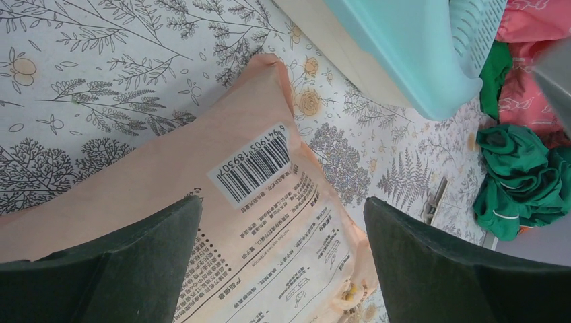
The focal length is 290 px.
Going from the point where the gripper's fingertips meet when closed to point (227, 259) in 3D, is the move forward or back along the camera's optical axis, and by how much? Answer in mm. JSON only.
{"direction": "forward", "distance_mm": 40}

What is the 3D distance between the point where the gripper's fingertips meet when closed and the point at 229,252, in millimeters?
67

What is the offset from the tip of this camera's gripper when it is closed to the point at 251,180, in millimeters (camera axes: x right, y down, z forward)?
(-23, -8, 53)

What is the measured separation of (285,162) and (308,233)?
60 millimetres

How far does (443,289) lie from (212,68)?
228 mm

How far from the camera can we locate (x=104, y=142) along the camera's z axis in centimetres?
20.3

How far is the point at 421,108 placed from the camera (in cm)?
28.5

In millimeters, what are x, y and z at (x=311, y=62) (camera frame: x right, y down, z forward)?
(26, -109, 309)

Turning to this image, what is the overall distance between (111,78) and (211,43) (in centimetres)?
8.3

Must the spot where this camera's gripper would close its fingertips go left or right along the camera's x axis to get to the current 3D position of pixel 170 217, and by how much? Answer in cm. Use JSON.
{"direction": "left", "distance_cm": 4.3}

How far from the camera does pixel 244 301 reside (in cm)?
19.9

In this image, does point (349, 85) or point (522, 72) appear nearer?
point (349, 85)

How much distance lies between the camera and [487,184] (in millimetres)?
660

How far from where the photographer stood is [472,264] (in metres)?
0.06

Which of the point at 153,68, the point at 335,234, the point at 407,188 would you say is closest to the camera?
the point at 153,68

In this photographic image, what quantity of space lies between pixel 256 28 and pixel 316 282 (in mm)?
230

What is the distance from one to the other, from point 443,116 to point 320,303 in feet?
0.76

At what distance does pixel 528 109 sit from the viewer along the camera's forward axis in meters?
0.64

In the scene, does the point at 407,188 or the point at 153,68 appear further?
the point at 407,188

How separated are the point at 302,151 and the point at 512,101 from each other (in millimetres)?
624

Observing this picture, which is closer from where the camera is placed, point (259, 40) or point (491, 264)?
point (491, 264)

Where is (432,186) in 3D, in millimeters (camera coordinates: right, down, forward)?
(260, 38, 514)

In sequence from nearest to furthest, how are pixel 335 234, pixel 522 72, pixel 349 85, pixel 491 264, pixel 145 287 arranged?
pixel 491 264
pixel 145 287
pixel 335 234
pixel 349 85
pixel 522 72

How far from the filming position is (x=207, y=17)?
0.24m

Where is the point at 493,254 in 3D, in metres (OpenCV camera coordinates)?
(0.056, 0.024, 0.077)

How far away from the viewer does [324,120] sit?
33.1 centimetres

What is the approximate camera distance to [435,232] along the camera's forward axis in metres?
0.09
